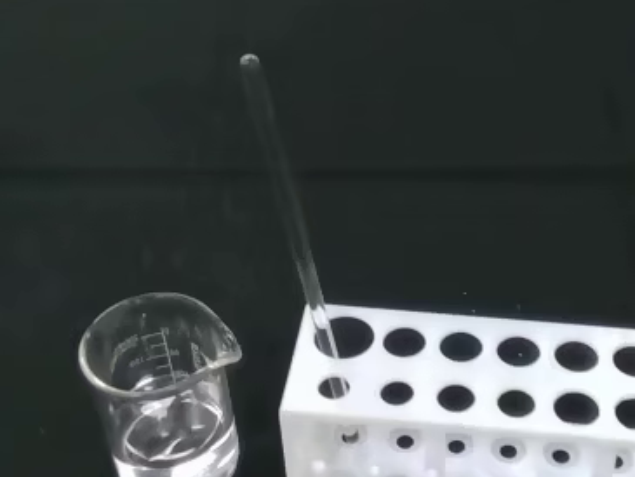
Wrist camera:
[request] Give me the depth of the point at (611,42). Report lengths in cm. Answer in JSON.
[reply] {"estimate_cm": 87.7}
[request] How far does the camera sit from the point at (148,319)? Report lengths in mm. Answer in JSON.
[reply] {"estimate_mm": 558}
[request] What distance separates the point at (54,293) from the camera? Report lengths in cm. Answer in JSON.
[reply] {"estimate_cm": 69.5}
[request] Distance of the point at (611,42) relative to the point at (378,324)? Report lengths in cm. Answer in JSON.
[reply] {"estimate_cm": 45.3}
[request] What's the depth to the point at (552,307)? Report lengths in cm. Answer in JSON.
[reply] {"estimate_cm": 66.0}
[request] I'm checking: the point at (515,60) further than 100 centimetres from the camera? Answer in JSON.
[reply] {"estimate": false}
